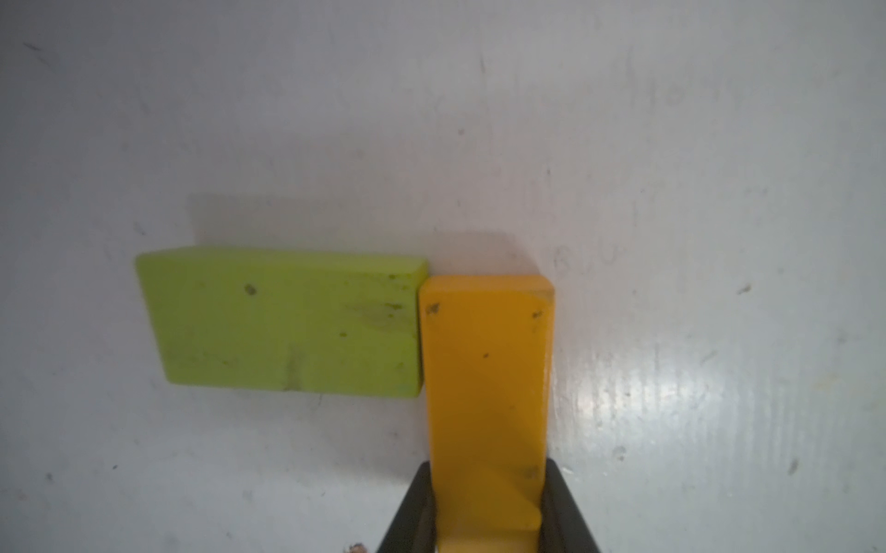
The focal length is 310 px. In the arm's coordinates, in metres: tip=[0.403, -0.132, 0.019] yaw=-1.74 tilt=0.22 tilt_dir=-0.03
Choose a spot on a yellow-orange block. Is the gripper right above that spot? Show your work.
Yellow-orange block: at (487, 317)
Going straight down, the gripper lands at: (470, 470)
Error right in the image ≈ 0.005 m
Error up in the image ≈ 0.053 m
Image right, in the arm's axes = (cos(yaw), sin(yaw)) = (cos(-1.74), sin(-1.74)) = (-0.168, -0.986)
Image up, in the arm's axes = (-sin(yaw), cos(yaw)) = (0.986, -0.168)
Move = error right * image right + error up * image up = 0.005 * (-0.168, -0.986) + 0.053 * (0.986, -0.168) = (0.051, -0.014) m
New position = tip + move = (0.403, -0.132) + (0.051, -0.014) = (0.454, -0.146) m
Length of the move = sqrt(0.051^2 + (-0.014)^2) = 0.053 m
Lined up (within 0.02 m)? 0.053 >= 0.02, so no
